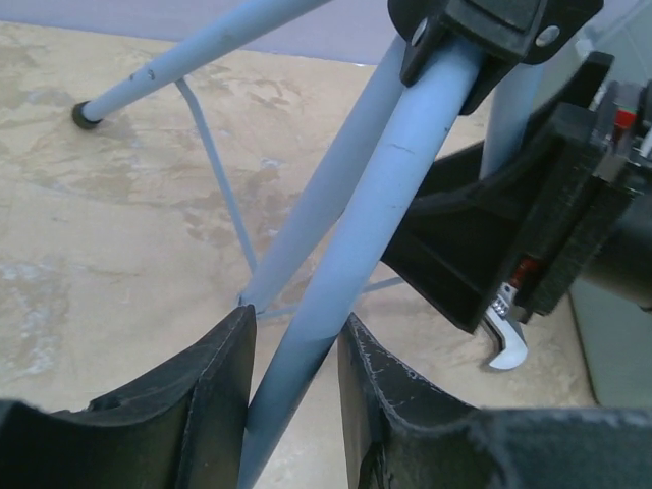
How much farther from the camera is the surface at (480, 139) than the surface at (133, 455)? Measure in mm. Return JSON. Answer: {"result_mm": 465}
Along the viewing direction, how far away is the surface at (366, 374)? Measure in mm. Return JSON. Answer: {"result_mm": 90}
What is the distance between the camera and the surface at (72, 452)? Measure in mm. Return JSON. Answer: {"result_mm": 43}
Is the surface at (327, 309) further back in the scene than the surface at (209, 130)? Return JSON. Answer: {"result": false}
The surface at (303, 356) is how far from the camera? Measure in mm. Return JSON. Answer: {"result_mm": 130}
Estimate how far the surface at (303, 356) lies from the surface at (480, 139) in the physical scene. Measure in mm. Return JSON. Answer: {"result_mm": 456}
